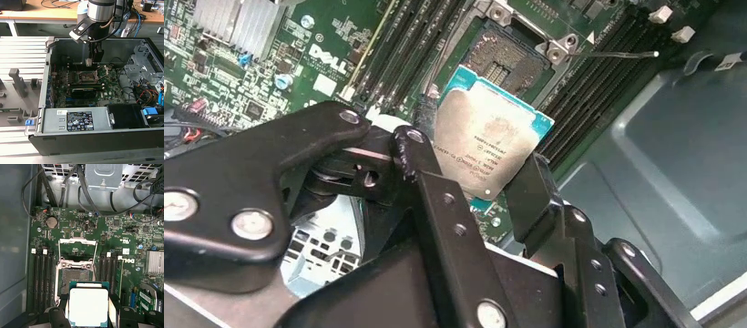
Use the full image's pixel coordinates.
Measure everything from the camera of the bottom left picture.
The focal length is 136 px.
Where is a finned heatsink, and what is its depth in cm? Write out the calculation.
Position in the image: (158, 262)
Edges: (158, 273), (158, 251)
Size in pixels = 273 - 251 = 22 px
Physical size ≈ 4.2 cm
Distance from the camera = focal length * physical size / size in pixels = 136 * 4.2 / 22 = 26.0 cm
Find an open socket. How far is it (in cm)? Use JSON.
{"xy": [75, 277], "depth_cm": 25.9}
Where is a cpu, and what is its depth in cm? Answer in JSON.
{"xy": [86, 305], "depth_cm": 14.4}
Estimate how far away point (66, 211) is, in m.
0.260
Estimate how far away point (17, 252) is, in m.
0.213
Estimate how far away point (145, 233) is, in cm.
26.5
